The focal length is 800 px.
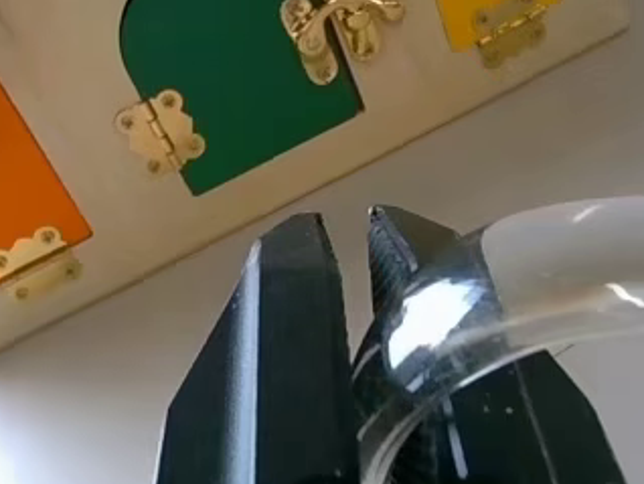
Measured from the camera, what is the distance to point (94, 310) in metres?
0.286

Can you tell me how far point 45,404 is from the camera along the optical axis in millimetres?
252

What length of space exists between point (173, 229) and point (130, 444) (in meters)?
0.086

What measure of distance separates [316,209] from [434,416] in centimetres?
22.1

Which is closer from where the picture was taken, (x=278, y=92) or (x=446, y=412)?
(x=446, y=412)

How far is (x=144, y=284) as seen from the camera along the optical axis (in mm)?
287

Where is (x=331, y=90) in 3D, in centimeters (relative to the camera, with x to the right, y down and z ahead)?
(0.3, -5.4, 28.0)

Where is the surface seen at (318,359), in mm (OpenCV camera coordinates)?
(0, 10, 67)

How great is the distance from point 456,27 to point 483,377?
0.236m

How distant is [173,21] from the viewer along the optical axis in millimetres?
253

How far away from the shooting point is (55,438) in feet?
0.778

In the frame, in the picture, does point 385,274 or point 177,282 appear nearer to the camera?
point 385,274

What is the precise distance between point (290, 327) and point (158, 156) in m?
0.211

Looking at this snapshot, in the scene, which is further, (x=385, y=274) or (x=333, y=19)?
(x=333, y=19)

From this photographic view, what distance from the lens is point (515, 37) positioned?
0.295 meters

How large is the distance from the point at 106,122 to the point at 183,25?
0.135 ft

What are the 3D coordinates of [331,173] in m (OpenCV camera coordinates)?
(0.003, -0.025, 0.294)

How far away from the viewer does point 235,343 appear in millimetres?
72

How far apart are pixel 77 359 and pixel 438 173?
0.137 m

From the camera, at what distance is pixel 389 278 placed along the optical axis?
83mm

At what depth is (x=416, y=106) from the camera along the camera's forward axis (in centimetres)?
29.3
